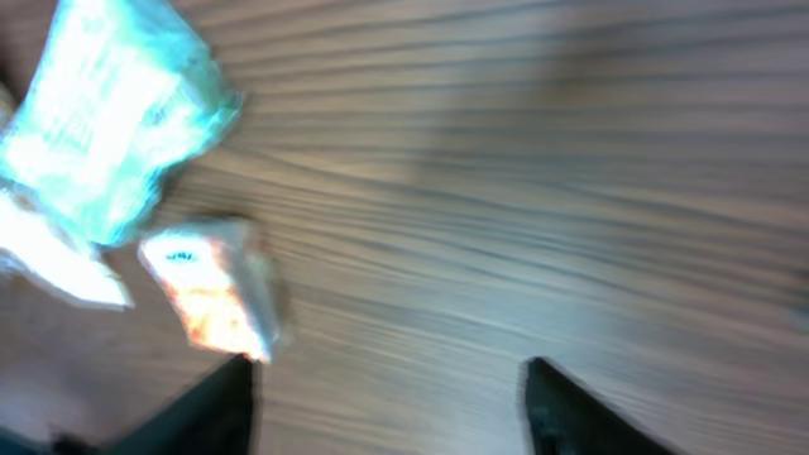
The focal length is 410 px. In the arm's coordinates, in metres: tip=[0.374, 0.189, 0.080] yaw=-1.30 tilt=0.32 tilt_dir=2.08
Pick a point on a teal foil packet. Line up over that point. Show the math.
Teal foil packet: pixel (130, 106)
Spot straight below the gripper: (465, 215)
Error right in the image ≈ -0.138 m
Error up in the image ≈ 0.038 m
Image right, in the arm's axes = (cos(yaw), sin(yaw)) = (cos(-1.30), sin(-1.30)) = (0.267, -0.964)
Image up, in the arm's axes = (-sin(yaw), cos(yaw)) = (0.964, 0.267)
Move = error right · image right + error up · image up = -0.138 · (0.267, -0.964) + 0.038 · (0.964, 0.267) = (0.000, 0.143) m
Target = tip + move = (0.374, 0.189) + (0.000, 0.143) = (0.374, 0.332) m
Distance to move = √(0.000² + 0.143²) = 0.143 m
Lined up to begin with (within 0.02 m)? 0.143 ≥ 0.02, so no
